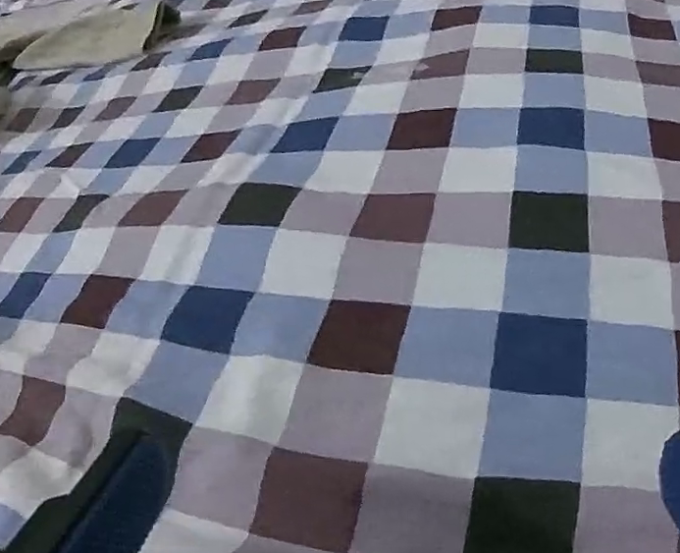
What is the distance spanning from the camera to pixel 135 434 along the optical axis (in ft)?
0.342

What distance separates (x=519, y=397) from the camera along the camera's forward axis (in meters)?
0.146

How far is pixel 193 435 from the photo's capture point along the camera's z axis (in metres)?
0.158

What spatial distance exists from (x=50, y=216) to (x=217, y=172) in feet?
0.300

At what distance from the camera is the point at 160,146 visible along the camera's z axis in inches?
11.17

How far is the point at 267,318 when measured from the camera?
0.180 m

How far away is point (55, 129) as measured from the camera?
13.61 inches

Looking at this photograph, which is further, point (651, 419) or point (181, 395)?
point (181, 395)

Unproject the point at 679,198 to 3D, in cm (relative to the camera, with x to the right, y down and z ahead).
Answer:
(11.1, -2.5, 17.6)

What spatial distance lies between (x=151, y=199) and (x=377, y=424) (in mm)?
144

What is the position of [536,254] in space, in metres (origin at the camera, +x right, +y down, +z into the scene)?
(0.058, -0.006, 0.174)

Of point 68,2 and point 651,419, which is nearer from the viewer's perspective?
point 651,419

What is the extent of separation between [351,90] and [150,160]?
0.328 feet

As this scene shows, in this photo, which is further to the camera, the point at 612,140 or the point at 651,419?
the point at 612,140

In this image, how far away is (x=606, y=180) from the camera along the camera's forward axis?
188 mm

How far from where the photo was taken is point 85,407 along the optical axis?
0.562ft

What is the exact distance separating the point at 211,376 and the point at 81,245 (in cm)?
10.4
